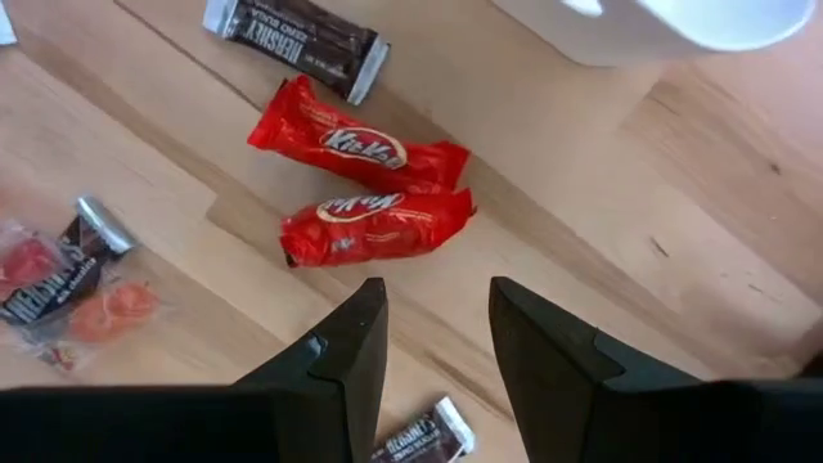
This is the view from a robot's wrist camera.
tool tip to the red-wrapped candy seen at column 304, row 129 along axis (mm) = 75
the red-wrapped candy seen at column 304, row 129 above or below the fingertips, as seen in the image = above
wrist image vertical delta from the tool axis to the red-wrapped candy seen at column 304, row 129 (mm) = 34 up
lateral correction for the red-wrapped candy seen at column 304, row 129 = left
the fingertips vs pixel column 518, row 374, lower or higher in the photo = higher
